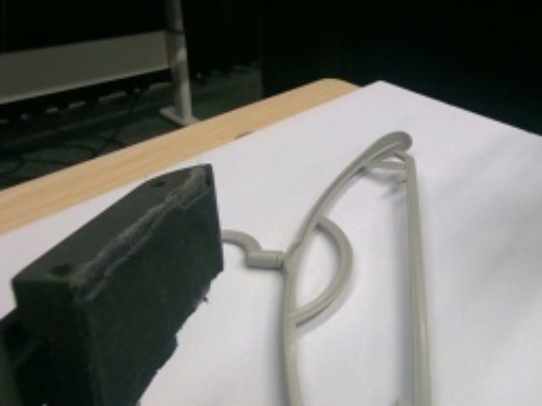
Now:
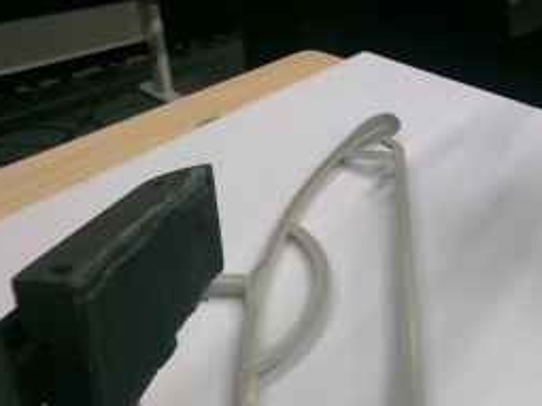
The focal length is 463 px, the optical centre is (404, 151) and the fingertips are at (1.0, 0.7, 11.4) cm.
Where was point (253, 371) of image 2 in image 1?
[293, 321]
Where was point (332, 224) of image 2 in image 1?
[352, 221]
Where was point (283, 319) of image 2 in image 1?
[314, 287]
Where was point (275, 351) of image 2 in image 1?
[309, 308]
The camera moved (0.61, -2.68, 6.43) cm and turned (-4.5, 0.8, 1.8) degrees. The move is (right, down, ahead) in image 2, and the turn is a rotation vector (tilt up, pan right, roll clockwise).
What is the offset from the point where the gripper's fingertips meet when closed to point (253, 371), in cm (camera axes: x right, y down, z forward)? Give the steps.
Match in image 1: (293, 321)
Lens distortion: small
Corrected for the turn = (293, 321) rotated by (4.5, -0.8, -1.8) degrees = (294, 285)
Disparity in y = 285 - 371 = -86 px
Pixels from centre = 285 - 151 = 134 px
Depth = (focal length * move down - pixels from centre * move ahead) / disparity = (463 * (-2.68) - 134 * 6.43) / (-86) = (-1240.84 - 861.62) / (-86) = -2102.46 / (-86) = 24.4 cm
Right of the camera = (x - centre x) * depth / focal length = (253 - 404) * 24.4 / 463 = -8.0 cm
Down from the camera = (y - centre y) * depth / focal length = (371 - 151) * 24.4 / 463 = 11.6 cm
From the fingertips = (right, down, depth) - fingertips = (-8.0, 11.6, 24.4) - (1.0, 0.7, 11.4) = (-9.0, 10.9, 13.0) cm
Between the fingers? no
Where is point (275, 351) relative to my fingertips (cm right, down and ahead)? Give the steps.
Match in image 1: (309, 308)
Lens distortion: small
Corrected for the turn = (309, 308) rotated by (4.5, -0.8, -1.8) degrees = (309, 272)
Disparity in y = 272 - 351 = -79 px
Pixels from centre = 272 - 151 = 121 px
Depth = (focal length * move down - pixels from centre * move ahead) / disparity = (463 * (-2.68) - 121 * 6.43) / (-79) = (-1240.84 - 778.03) / (-79) = -2018.87 / (-79) = 25.6 cm
Right of the camera ~ -7.2 cm
Down from the camera ~ 11.2 cm
From the fingertips = (right, down, depth) - fingertips = (-7.2, 11.2, 25.6) - (1.0, 0.7, 11.4) = (-8.2, 10.5, 14.2) cm
Between the fingers? no
